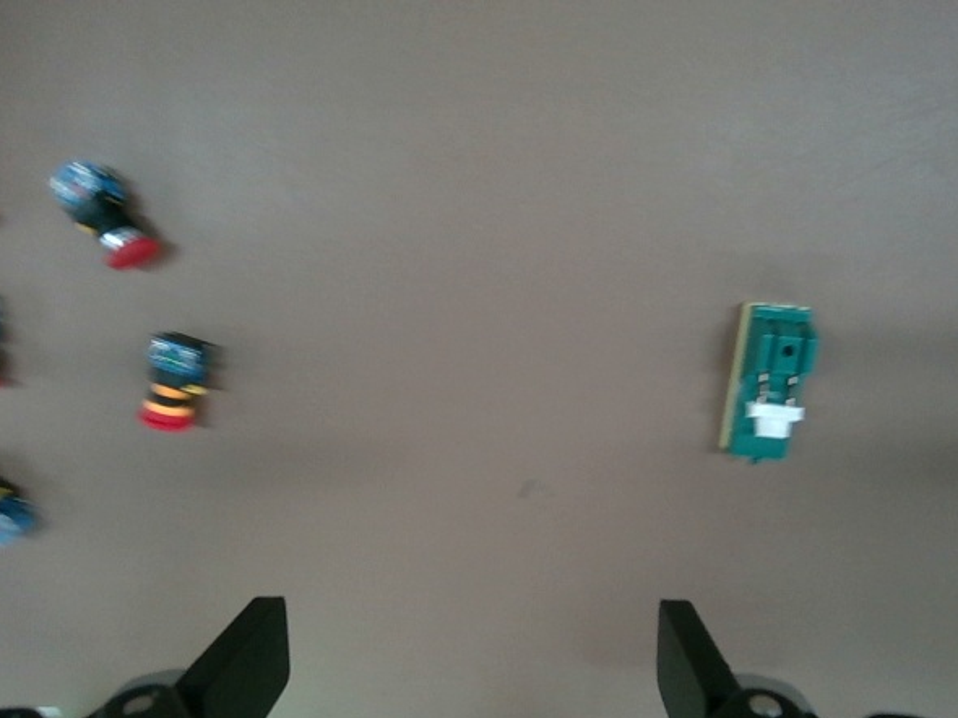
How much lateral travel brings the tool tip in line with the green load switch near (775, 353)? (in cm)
20.3 centimeters right
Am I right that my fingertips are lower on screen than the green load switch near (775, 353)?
yes
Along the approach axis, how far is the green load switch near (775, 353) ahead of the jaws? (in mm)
about 304 millimeters
